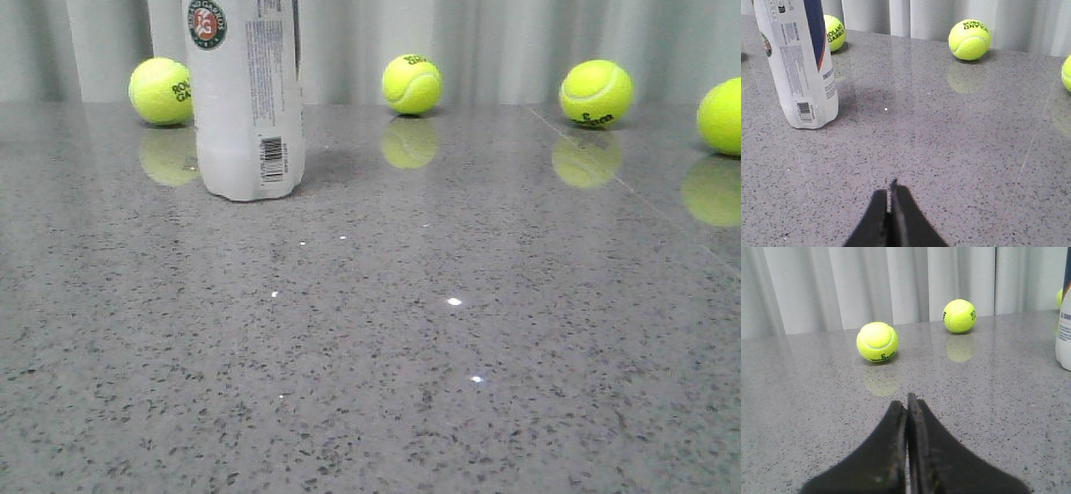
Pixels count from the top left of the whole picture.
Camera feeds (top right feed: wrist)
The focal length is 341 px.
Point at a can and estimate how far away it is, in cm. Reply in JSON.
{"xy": [797, 45], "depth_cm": 37.1}
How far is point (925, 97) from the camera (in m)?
0.50
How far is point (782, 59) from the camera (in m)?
0.38
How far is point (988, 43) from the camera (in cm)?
56.9
